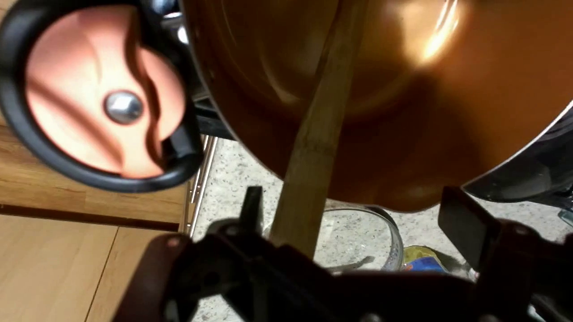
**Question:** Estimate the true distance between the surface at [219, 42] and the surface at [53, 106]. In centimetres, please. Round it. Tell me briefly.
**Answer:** The surface at [219, 42] and the surface at [53, 106] are 15 centimetres apart.

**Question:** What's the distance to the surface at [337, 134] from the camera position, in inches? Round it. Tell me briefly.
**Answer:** In this image, the depth of the surface at [337, 134] is roughly 7 inches.

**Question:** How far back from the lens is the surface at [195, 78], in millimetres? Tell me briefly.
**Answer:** The surface at [195, 78] sits 156 millimetres from the camera.

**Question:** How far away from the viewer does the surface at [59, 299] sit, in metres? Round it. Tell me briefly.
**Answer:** The distance between the lens and the surface at [59, 299] is 0.94 metres.

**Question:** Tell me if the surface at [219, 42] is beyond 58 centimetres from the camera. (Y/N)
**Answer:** N

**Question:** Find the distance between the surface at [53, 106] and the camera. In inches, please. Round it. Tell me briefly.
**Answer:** The estimated depth of the surface at [53, 106] from the camera is 4 inches.

